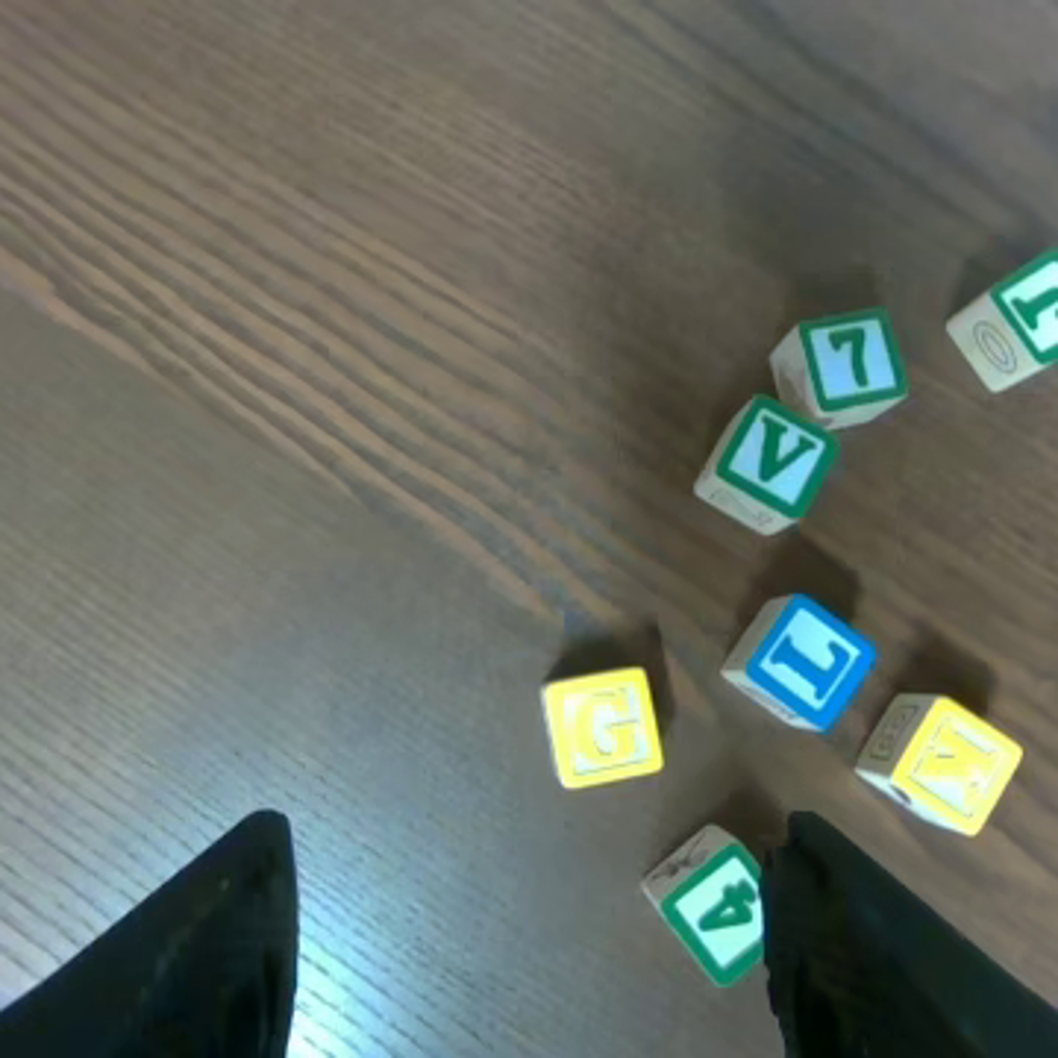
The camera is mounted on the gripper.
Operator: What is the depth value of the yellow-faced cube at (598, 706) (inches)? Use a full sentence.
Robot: The yellow-faced cube at (598, 706) appears at a camera distance of 10.9 in.
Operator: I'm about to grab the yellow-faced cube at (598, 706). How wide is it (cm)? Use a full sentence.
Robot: For the yellow-faced cube at (598, 706), the width is 3.0 cm.
